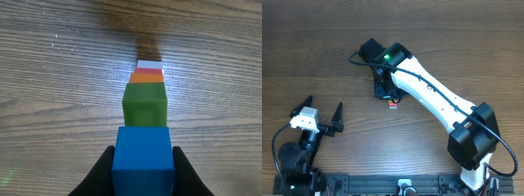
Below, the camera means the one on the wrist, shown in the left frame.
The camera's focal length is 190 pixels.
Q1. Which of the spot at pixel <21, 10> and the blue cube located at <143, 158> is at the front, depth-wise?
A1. the blue cube located at <143, 158>

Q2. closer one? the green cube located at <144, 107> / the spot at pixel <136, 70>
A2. the green cube located at <144, 107>

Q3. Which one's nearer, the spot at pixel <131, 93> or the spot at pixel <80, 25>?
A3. the spot at pixel <131, 93>

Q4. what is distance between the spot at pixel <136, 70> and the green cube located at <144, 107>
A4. ~69 mm

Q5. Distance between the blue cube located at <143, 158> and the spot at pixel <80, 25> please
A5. ~157 mm

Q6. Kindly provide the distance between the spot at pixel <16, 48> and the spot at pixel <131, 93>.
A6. ~159 mm

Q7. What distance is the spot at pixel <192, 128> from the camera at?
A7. ~234 mm

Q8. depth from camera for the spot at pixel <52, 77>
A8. ~217 mm

